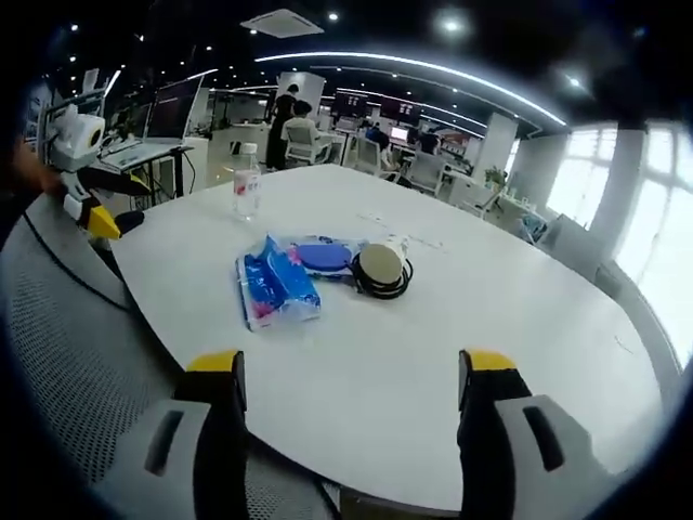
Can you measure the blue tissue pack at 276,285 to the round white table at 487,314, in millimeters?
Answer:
383 millimeters
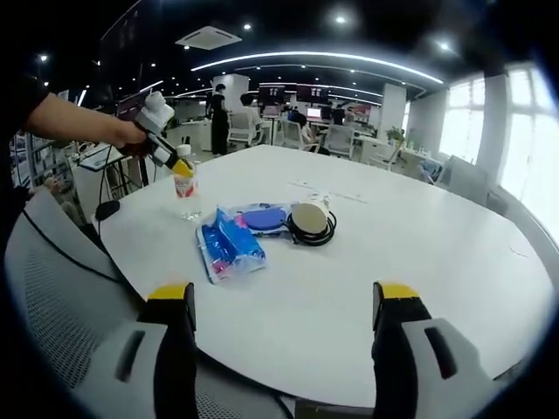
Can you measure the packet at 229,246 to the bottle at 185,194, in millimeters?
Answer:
171 millimeters
